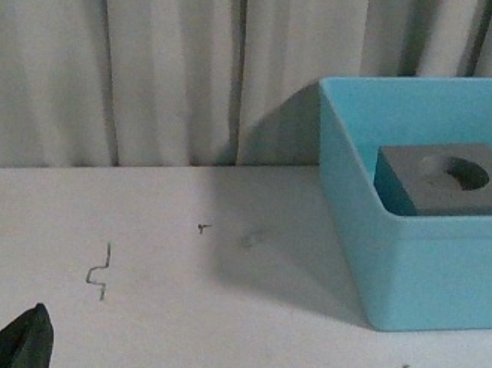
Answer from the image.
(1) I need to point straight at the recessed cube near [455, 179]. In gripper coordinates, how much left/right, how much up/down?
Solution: 6.5 inches to the right and 5.9 inches down.
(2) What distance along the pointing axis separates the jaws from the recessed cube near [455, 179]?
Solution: Approximately 12.4 inches.
